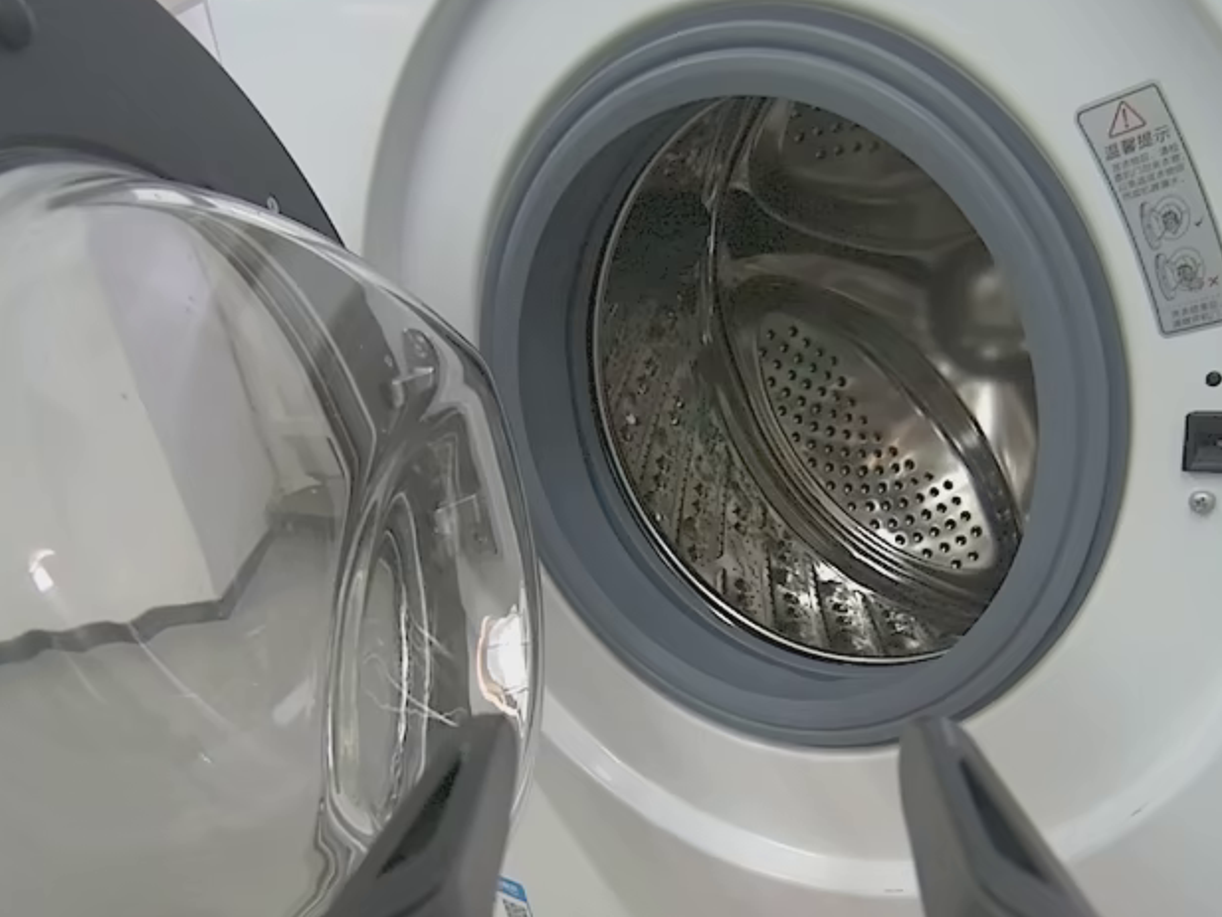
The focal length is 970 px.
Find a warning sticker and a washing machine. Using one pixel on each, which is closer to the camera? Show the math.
Warning sticker: at (1129, 129), depth ≈ 30.8 cm
Washing machine: at (999, 224), depth ≈ 34.0 cm
Comparison: 30.8 < 34.0
Closer to the camera: warning sticker
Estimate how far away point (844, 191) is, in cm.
66.6
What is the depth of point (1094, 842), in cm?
40.2
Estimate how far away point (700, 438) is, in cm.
73.5
